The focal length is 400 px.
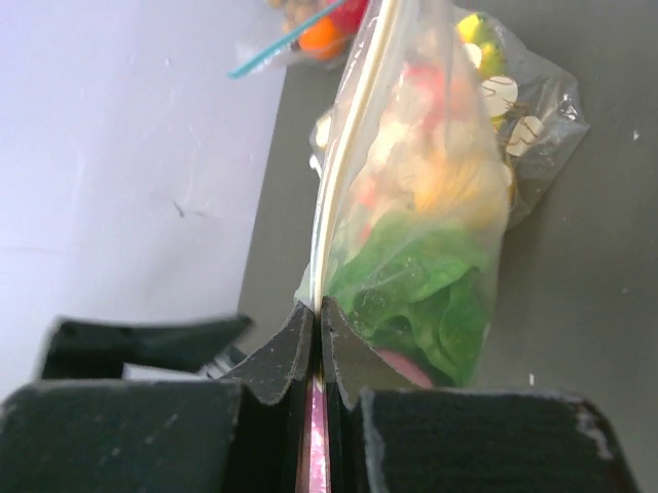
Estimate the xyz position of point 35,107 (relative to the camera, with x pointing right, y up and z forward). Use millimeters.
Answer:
(-452, 220, 613)

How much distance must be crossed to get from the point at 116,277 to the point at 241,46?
0.438m

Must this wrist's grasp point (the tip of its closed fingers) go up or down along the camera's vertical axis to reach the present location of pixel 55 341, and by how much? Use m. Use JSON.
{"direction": "down", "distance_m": 0.036}

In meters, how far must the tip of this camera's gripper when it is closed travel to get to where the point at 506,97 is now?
0.227

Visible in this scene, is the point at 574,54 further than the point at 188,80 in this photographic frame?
No

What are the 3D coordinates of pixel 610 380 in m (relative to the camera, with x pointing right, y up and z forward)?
(0.182, -0.085, 0.258)

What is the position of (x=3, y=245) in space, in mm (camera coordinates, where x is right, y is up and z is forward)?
(-496, 6, 607)

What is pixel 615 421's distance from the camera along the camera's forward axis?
0.251 meters

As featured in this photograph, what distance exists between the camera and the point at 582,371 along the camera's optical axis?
27.2 centimetres

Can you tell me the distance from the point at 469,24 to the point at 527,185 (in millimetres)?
129

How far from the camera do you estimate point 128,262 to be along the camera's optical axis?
704mm

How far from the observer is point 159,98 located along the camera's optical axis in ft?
2.322

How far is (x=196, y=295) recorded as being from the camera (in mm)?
774

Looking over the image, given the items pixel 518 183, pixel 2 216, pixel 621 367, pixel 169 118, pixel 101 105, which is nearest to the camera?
pixel 621 367

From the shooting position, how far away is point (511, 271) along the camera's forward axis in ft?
1.069

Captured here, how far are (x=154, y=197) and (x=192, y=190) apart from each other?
0.069 metres

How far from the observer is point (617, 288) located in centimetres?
26.4

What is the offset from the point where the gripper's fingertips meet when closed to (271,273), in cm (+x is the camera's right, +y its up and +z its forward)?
(-8.9, -1.8, 50.7)

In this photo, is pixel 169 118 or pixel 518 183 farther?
pixel 169 118

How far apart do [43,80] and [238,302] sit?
18.55 inches

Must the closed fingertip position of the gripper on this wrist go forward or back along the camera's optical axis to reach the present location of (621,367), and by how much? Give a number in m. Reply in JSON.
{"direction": "forward", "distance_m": 0.105}

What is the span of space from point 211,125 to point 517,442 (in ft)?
2.649

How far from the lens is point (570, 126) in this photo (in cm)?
29.7

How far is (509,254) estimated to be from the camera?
1.083 ft

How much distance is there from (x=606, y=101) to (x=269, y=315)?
0.503 metres

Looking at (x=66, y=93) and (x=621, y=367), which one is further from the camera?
(x=66, y=93)

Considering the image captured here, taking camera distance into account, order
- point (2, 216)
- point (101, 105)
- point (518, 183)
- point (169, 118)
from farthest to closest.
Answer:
point (169, 118)
point (101, 105)
point (2, 216)
point (518, 183)
